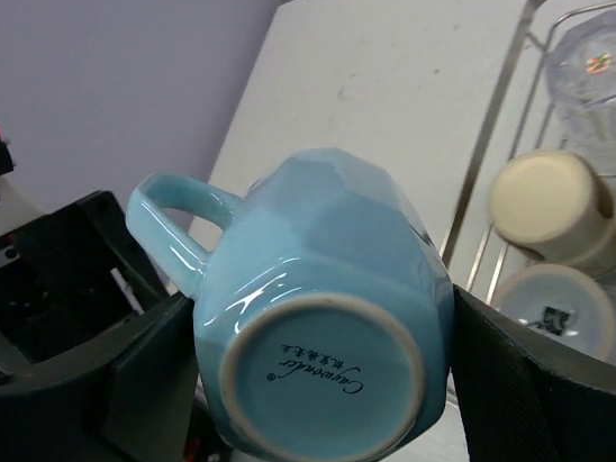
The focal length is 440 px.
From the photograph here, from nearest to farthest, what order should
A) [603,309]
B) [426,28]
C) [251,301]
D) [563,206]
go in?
[251,301] < [603,309] < [563,206] < [426,28]

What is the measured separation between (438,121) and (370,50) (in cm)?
20.0

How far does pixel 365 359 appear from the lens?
3.94 inches

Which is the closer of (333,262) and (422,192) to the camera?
(333,262)

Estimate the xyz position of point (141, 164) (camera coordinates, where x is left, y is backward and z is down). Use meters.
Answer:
(0.302, -0.813, -0.120)

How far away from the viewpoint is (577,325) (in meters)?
0.219

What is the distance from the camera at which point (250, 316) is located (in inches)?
3.78

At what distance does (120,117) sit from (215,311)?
30.59 inches

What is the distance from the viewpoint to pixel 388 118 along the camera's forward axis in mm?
546

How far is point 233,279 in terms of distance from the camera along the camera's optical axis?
102mm

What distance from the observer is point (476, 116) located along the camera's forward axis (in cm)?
45.1

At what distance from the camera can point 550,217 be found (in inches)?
10.01

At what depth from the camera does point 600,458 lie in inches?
2.30

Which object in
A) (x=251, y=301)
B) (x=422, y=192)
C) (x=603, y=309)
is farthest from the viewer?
(x=422, y=192)

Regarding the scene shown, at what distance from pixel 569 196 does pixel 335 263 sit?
0.693 ft

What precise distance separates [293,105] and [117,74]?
315mm

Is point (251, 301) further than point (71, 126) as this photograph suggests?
No

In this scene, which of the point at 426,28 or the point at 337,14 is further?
the point at 337,14

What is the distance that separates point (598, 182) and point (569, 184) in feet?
0.059

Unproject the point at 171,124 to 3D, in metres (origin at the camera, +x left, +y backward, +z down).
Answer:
(0.255, -0.837, -0.200)

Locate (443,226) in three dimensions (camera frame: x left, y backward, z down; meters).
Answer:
(-0.136, -0.437, -0.004)

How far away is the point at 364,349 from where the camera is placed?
0.325ft

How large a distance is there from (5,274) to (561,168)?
1.089 feet
